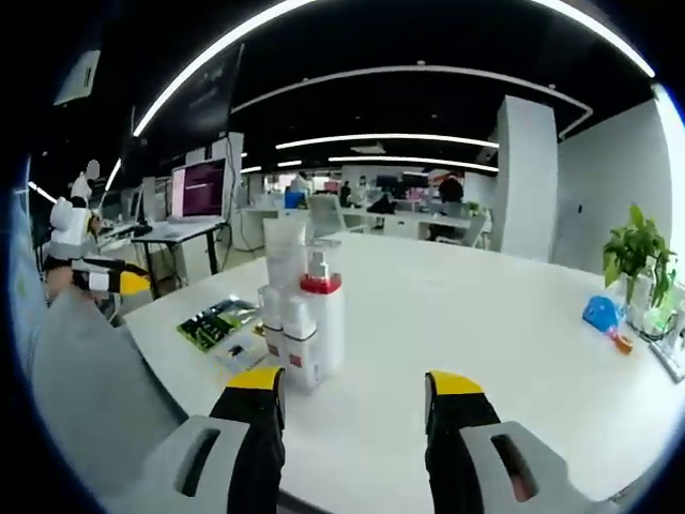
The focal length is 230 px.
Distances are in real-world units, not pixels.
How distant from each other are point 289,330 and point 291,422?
0.334 ft

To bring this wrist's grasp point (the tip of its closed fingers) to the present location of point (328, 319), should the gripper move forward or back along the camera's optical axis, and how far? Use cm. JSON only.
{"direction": "forward", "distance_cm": 9.8}

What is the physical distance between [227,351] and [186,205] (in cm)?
76.6

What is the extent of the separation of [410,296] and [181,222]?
2.948 ft

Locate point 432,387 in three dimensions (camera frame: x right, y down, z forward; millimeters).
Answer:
(33, 52, 86)

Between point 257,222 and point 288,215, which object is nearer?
point 288,215

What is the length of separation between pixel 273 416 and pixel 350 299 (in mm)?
416

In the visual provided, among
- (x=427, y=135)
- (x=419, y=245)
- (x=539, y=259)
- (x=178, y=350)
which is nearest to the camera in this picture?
(x=178, y=350)

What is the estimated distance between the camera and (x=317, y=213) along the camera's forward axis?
224.7 centimetres

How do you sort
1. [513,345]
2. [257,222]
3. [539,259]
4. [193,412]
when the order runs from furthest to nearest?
[257,222] > [539,259] > [513,345] > [193,412]

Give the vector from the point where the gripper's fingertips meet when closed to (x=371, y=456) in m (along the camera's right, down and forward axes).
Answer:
(0.002, 0.119, 0.028)

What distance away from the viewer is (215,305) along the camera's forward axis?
40.5cm

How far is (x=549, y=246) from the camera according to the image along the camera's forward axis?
2182 millimetres

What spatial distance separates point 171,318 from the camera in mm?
338

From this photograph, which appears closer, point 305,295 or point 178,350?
point 305,295

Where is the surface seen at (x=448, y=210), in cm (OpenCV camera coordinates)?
(149.6, -94.4, 339.6)

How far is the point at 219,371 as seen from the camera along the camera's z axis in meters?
0.24

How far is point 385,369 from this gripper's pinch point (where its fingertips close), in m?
0.17

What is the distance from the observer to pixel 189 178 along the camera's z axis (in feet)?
2.23

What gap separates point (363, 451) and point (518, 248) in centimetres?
296.6

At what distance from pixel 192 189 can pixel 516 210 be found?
3.04m

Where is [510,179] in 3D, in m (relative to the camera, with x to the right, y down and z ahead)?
(1.859, -1.084, 2.143)

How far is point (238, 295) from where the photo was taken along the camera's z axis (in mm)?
466

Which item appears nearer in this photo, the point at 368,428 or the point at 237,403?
the point at 237,403

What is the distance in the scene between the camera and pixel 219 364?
0.834 ft

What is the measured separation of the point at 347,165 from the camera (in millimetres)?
4947

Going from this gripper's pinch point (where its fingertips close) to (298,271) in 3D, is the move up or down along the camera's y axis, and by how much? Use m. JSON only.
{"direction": "up", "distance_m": 0.052}
